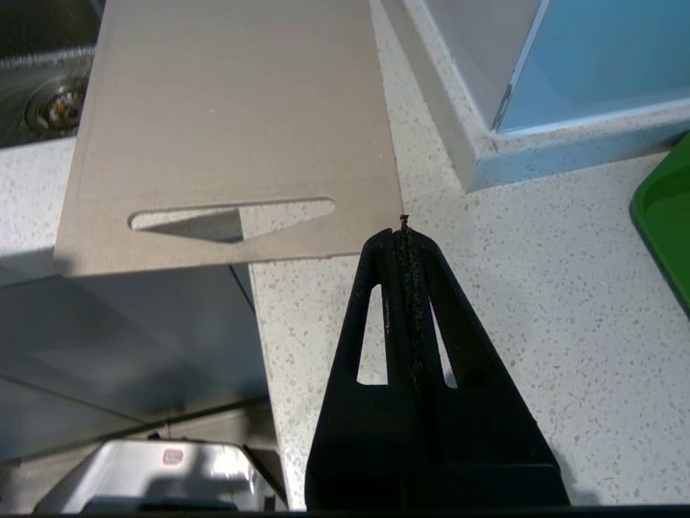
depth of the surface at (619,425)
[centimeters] The camera is 28.3 cm from the surface at (619,425).
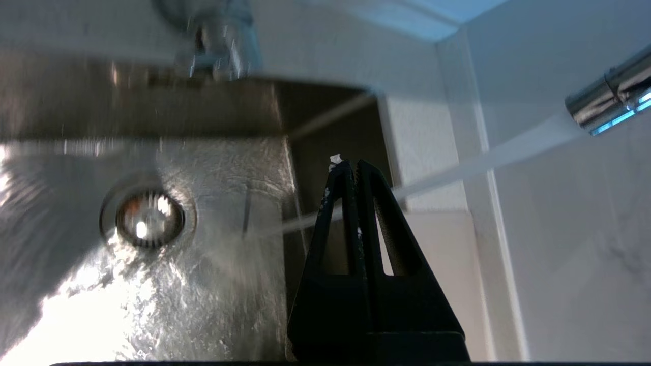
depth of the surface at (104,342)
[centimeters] The camera is 39.7 cm from the surface at (104,342).
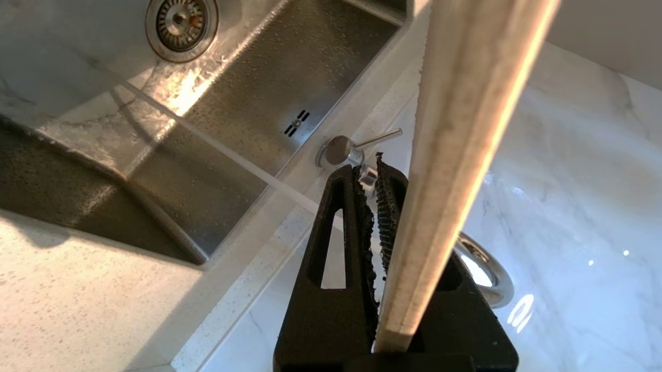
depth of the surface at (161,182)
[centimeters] The camera is 57.2 cm from the surface at (161,182).
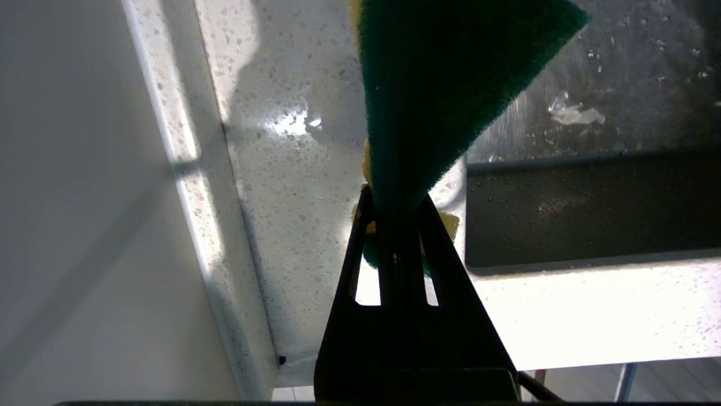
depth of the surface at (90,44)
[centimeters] The camera is 14.4 cm from the surface at (90,44).
